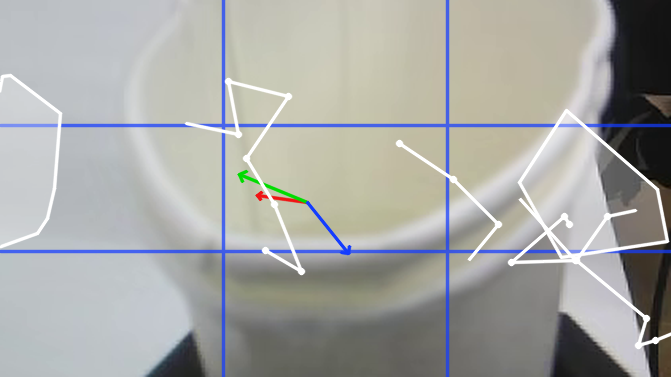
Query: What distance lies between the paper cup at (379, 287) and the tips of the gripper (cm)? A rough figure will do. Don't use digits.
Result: Five centimetres
